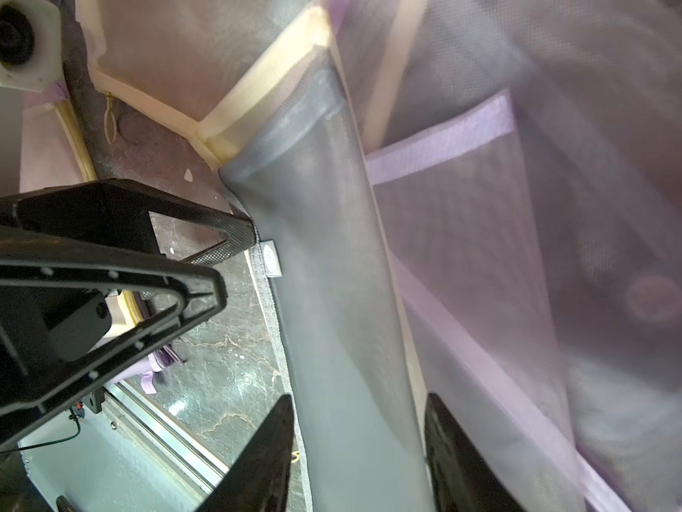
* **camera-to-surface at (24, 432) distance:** 10 cm
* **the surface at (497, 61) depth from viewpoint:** 10 cm
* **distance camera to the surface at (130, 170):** 24 cm
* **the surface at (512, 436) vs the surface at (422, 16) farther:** The surface at (512, 436)
